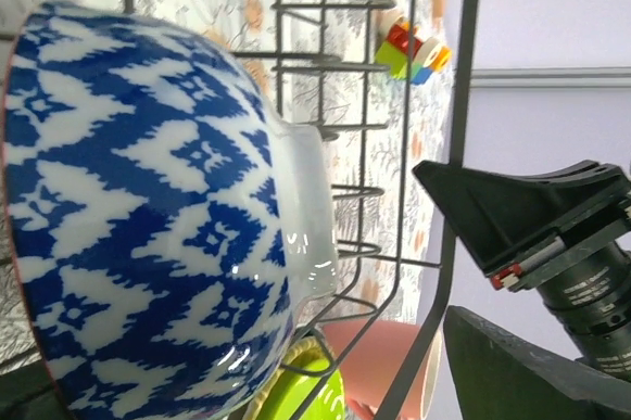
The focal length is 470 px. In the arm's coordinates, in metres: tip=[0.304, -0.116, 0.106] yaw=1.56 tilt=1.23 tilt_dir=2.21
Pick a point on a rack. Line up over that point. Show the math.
Rack: at (314, 64)
Going straight down, the gripper lands at: (87, 276)
Error right in the picture ≈ 0.213 m
Error up in the picture ≈ 0.103 m
Picture right, in the arm's axes = (cos(yaw), sin(yaw)) = (cos(1.56), sin(1.56)) = (0.011, 1.000)
Picture up, in the arm's axes = (-sin(yaw), cos(yaw)) = (-1.000, 0.011)
Move = error right × picture right + error up × picture up = 0.213 × (0.011, 1.000) + 0.103 × (-1.000, 0.011) = (-0.101, 0.214) m
Goal = tip + move = (0.304, -0.116) + (-0.101, 0.214) = (0.203, 0.098) m
Distance to move = √((-0.101)² + 0.214²) = 0.237 m
Lined up already (within 0.02 m)? 0.237 ≥ 0.02, so no
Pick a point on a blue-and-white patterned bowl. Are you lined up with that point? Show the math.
Blue-and-white patterned bowl: at (169, 202)
Going straight down, the gripper lands at: (87, 276)
Error right in the picture ≈ -0.072 m, after correcting for the viewing angle (in raw pixels, the point is right of the landing spot)
Error up in the picture ≈ 0.047 m
Picture right, in the arm's axes = (cos(yaw), sin(yaw)) = (cos(1.56), sin(1.56)) = (0.011, 1.000)
Picture up, in the arm's axes = (-sin(yaw), cos(yaw)) = (-1.000, 0.011)
Move = error right × picture right + error up × picture up = -0.072 × (0.011, 1.000) + 0.047 × (-1.000, 0.011) = (-0.048, -0.071) m
Goal = tip + move = (0.304, -0.116) + (-0.048, -0.071) = (0.256, -0.187) m
Distance to move = √((-0.048)² + (-0.071)²) = 0.086 m
Lined up (within 0.02 m)? 0.086 ≥ 0.02, so no
